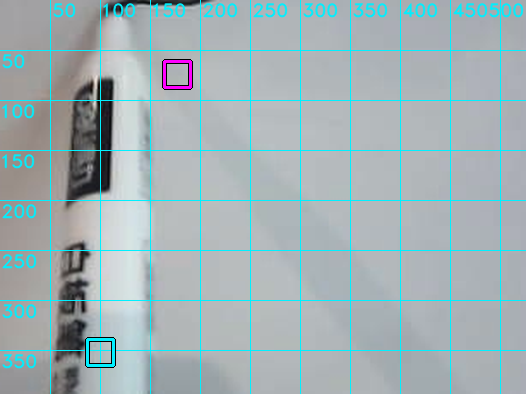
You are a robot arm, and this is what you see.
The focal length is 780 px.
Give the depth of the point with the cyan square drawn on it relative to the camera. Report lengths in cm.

Approximately 10.7 centimeters.

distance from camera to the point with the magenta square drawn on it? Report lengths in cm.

It's about 17.3 centimeters away.

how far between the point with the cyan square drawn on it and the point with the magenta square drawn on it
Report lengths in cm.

Best guess: 8.2 centimeters.

